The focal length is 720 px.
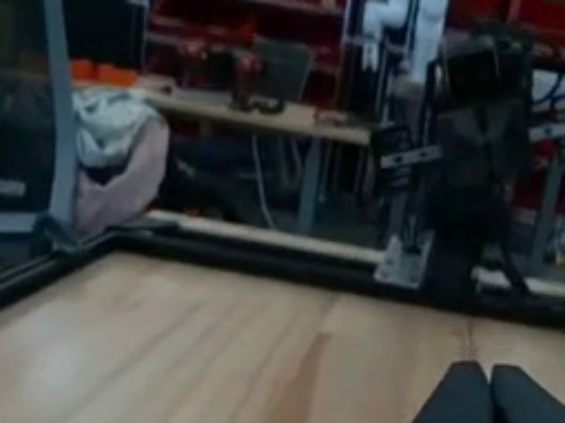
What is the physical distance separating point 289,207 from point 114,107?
4.537 feet

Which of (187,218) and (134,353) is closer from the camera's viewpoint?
(134,353)

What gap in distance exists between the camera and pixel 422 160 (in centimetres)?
61.1

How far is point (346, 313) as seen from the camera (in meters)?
0.688

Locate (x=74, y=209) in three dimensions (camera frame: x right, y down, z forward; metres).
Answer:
(-0.505, 0.001, 1.958)

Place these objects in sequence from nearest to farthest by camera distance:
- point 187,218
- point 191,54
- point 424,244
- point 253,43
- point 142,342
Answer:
1. point 142,342
2. point 424,244
3. point 187,218
4. point 191,54
5. point 253,43

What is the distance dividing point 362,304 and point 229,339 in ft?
0.546

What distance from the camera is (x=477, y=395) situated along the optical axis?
89 mm

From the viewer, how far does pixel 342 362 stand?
58.5cm

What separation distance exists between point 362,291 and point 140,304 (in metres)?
0.222

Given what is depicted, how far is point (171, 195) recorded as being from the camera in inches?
103.32

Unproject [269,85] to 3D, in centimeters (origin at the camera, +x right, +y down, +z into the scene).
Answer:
(-4.1, -58.7, 352.9)

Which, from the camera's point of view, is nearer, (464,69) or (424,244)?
(464,69)

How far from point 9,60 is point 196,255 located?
1.291 metres

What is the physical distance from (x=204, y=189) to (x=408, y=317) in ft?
6.919

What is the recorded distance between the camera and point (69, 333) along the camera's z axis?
1.965ft

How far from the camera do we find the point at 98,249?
30.83 inches

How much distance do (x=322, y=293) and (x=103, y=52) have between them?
3.467 metres

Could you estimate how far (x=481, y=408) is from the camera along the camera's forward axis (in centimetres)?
8.3

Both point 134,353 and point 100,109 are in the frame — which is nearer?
point 134,353

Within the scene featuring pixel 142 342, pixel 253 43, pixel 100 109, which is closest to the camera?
pixel 142 342

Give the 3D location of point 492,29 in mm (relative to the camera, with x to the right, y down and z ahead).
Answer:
(173, -151, 584)

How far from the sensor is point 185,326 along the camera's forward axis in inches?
24.65
